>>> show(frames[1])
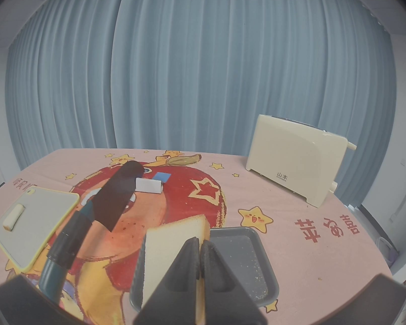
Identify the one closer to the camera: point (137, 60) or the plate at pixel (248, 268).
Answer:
the plate at pixel (248, 268)
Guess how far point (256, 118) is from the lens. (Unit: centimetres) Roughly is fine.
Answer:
85 cm
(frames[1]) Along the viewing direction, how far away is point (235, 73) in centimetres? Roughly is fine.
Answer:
75 cm
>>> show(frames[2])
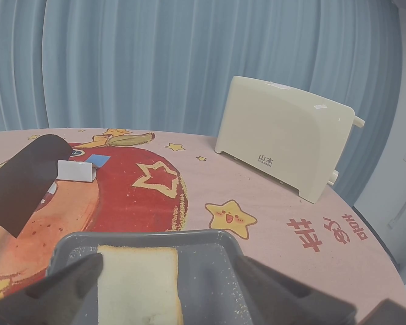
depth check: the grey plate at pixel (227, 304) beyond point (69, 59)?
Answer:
no
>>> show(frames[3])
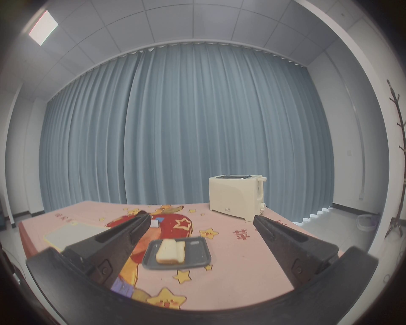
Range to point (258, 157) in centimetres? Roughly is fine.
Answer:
112 cm
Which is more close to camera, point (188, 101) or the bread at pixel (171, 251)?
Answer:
the bread at pixel (171, 251)
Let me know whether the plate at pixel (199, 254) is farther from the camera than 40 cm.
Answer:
no
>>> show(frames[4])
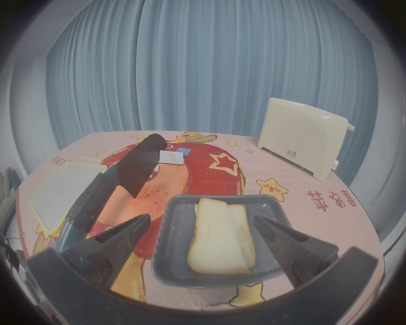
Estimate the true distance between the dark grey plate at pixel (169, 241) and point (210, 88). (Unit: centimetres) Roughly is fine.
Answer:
90 cm
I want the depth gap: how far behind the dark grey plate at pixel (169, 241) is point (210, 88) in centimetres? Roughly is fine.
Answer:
63 cm
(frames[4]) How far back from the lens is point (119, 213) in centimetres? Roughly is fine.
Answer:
13 cm
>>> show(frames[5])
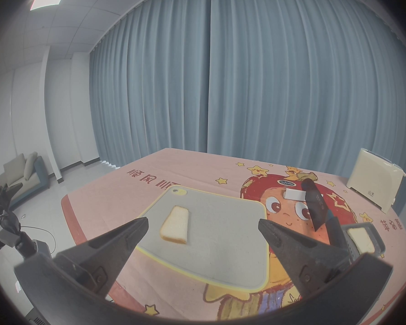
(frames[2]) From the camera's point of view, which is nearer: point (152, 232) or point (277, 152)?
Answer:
point (152, 232)
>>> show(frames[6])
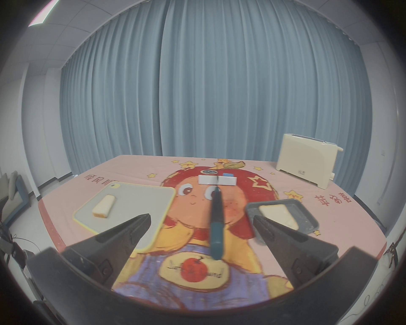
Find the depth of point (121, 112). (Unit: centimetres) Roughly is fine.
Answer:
108 cm
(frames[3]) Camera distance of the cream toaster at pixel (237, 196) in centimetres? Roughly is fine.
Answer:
39 cm
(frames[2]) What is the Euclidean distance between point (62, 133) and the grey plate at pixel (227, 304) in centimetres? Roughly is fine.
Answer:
48 cm
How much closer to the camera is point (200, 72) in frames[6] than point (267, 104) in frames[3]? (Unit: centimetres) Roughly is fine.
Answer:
34 cm
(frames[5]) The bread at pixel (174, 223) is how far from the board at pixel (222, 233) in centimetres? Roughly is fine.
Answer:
9 cm
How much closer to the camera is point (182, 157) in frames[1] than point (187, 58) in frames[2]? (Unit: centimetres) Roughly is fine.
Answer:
30 cm
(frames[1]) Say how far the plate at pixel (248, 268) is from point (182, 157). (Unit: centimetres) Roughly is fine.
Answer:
36 cm
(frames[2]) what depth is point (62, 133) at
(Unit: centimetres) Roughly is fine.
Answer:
31 cm
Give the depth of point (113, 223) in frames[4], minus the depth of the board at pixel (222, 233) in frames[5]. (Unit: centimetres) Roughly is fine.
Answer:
-8 cm
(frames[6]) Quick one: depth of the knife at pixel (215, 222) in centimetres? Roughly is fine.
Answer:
14 cm
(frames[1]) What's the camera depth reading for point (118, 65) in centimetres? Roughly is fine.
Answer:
71 cm
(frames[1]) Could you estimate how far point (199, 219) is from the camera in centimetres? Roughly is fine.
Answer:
10 cm
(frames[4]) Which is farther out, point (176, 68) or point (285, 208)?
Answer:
point (176, 68)
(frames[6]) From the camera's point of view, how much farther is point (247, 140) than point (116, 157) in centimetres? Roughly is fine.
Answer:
35 cm
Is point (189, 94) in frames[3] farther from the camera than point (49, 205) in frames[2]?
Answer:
yes
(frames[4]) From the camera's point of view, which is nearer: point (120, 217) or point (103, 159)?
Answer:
point (120, 217)
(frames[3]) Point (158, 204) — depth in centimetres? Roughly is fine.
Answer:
108 cm
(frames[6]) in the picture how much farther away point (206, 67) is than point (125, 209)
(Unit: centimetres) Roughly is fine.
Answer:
56 cm
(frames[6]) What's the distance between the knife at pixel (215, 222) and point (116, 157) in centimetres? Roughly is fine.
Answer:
75 cm
